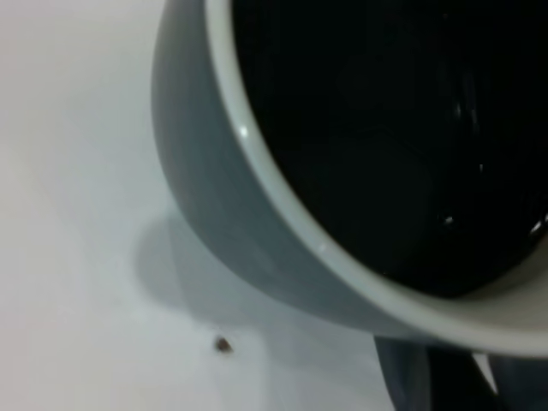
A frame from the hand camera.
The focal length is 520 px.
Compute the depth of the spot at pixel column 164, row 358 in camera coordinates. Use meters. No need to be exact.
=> Maybe 0.15 meters.
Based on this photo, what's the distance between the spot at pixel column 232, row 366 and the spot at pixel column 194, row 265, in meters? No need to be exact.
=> Best guess: 0.03 meters.
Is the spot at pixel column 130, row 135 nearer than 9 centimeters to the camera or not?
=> no
